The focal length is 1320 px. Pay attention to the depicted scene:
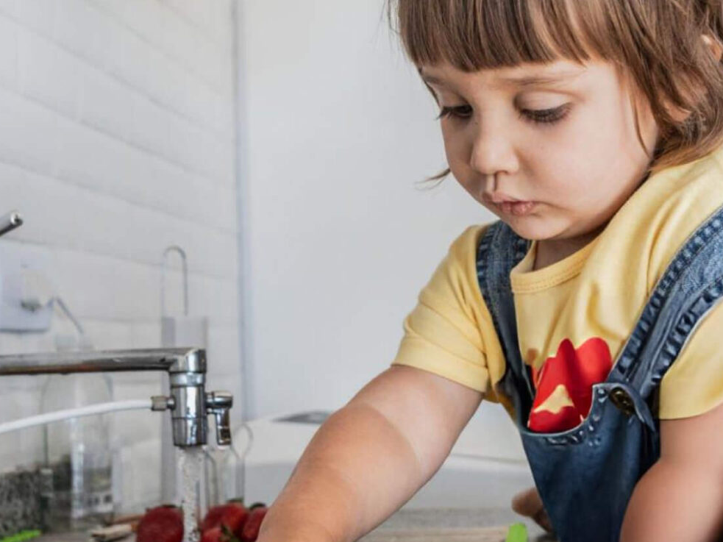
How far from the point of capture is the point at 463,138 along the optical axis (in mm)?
912

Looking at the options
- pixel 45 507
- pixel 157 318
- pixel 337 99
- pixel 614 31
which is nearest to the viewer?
pixel 614 31

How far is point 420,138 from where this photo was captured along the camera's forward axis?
110 inches

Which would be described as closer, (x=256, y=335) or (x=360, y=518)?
(x=360, y=518)

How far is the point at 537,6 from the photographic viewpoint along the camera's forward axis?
2.83 ft

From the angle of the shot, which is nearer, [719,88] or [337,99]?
[719,88]

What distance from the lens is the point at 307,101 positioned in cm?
284

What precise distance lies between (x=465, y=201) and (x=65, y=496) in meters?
1.28

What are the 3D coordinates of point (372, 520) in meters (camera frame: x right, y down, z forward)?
(0.01, 0.17, 0.91)

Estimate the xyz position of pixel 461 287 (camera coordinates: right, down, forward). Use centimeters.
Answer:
(8, 1, 100)

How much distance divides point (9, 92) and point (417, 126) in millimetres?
1258

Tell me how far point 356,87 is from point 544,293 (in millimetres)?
1953

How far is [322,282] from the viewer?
9.24ft

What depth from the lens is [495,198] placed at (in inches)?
35.0

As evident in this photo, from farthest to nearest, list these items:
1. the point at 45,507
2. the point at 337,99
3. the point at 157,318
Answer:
the point at 337,99
the point at 157,318
the point at 45,507

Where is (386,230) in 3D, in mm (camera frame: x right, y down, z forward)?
(53, -87, 2800)

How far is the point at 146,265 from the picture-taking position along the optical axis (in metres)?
2.20

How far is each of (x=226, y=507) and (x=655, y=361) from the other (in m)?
0.79

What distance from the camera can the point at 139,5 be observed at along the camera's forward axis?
2200 mm

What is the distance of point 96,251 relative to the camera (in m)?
1.97

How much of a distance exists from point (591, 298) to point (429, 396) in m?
0.16

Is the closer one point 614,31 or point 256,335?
point 614,31

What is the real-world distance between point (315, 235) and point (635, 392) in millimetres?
2010
